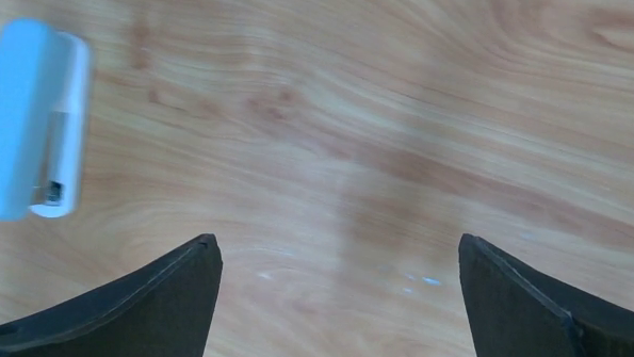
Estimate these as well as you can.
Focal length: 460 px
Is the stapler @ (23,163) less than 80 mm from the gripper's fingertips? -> No.
